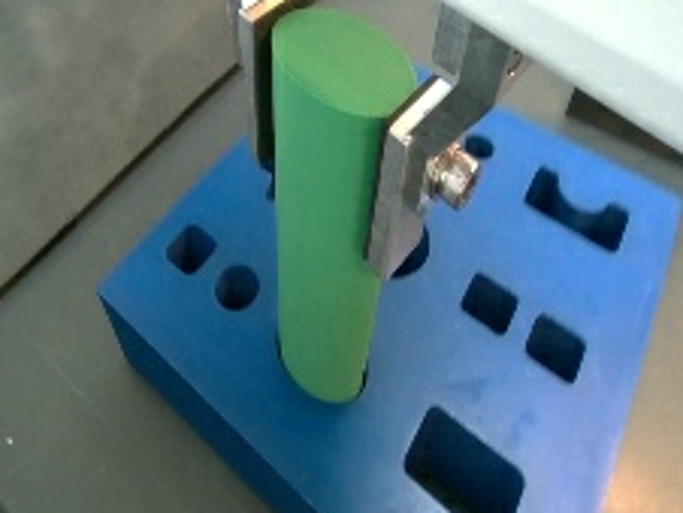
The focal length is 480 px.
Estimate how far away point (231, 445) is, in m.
0.217
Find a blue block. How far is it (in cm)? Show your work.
Pixel: (460, 496)
Edge pixels: (100, 290), (620, 428)
Apparent size = √((620 − 100)² + (428 − 290)²) = 538 px
Physical size ≈ 24.0 cm
Distance from the camera = focal length × physical size / apparent size = 480 × 24.0 / 538 = 21.4 cm
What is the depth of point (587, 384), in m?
0.204
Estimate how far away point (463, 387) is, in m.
0.205
